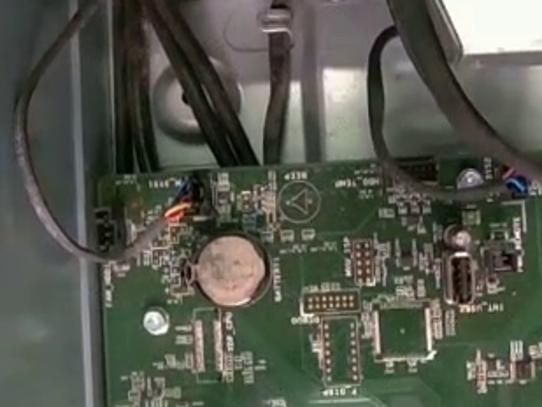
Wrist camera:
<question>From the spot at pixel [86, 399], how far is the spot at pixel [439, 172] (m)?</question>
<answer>~0.120 m</answer>
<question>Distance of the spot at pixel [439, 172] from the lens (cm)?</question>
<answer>About 19.9 cm from the camera.</answer>
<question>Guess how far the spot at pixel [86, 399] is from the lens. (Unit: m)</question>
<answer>The camera is 0.204 m from the spot at pixel [86, 399].</answer>
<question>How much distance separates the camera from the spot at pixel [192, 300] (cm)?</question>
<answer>20.8 cm from the camera.</answer>
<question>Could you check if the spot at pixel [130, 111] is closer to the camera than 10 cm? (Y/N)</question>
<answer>N</answer>
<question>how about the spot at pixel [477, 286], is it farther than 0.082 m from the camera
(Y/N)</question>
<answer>Y</answer>
